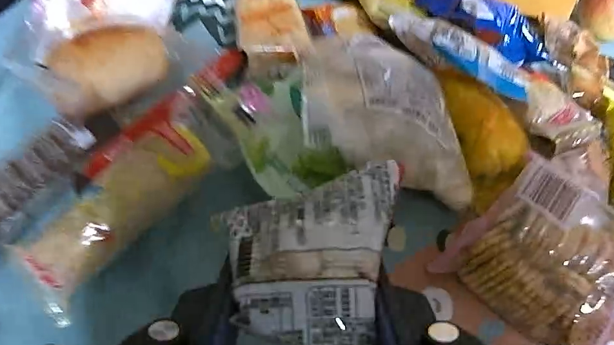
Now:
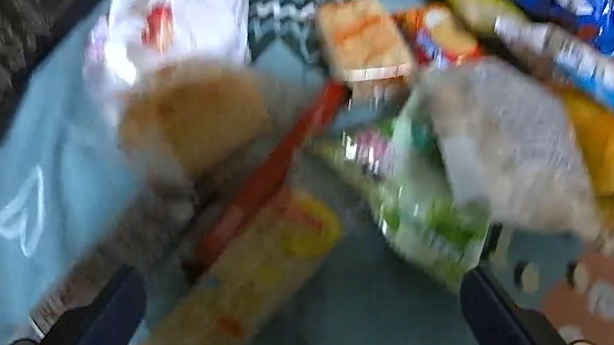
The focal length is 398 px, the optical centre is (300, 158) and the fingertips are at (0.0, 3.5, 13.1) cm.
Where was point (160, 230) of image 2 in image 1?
[62, 152]
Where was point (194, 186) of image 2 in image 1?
[98, 118]
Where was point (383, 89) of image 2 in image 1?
[279, 65]
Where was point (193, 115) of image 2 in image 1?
[104, 55]
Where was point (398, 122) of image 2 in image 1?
[279, 84]
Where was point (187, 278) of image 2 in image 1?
[75, 191]
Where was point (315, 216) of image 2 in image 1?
[187, 143]
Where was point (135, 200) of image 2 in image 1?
[46, 127]
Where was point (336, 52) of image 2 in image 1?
[243, 30]
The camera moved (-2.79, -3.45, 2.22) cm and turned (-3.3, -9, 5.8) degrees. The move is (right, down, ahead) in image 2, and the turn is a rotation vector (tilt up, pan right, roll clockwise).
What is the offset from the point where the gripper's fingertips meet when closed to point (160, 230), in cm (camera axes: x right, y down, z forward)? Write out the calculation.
In image 1: (62, 152)
Lens distortion: large, but it mostly cancels out here
Without the rotation = (62, 152) rotated by (3.3, 9, -5.8) degrees = (139, 150)
Disparity in y = 150 - 230 = -80 px
Pixels from centre = 150 - 158 = -8 px
Depth = (focal length * move down - pixels from centre * move ahead) / disparity = (398 * (-3.45) - (-8) * 2.22) / (-80) = (-1373.1 - (-17.76)) / (-80) = -1355.34 / (-80) = 16.9 cm
Right of the camera ≈ -6.3 cm
Down from the camera ≈ 3.3 cm
From the fingertips = (right, down, depth) - fingertips = (-6.3, 3.3, 16.9) - (0.0, 3.5, 13.1) = (-6.3, -0.2, 3.8) cm
Between the fingers? no
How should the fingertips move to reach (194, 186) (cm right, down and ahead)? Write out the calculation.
In image 1: (98, 118)
Lens distortion: large, but it mostly cancels out here
Without the rotation = (98, 118) rotated by (3.3, 9, -5.8) degrees = (167, 114)
Disparity in y = 114 - 186 = -72 px
Pixels from centre = 114 - 158 = -44 px
Depth = (focal length * move down - pixels from centre * move ahead) / disparity = (398 * (-3.45) - (-44) * 2.22) / (-72) = (-1373.1 - (-97.68)) / (-72) = -1275.42 / (-72) = 17.7 cm
Right of the camera = (x - centre x) * depth / focal length = (194 - 300) * 17.7 / 398 = -4.7 cm
Down from the camera = (y - centre y) * depth / focal length = (186 - 158) * 17.7 / 398 = 1.2 cm
From the fingertips = (right, down, depth) - fingertips = (-4.7, 1.2, 17.7) - (0.0, 3.5, 13.1) = (-4.7, -2.3, 4.6) cm
Between the fingers? no
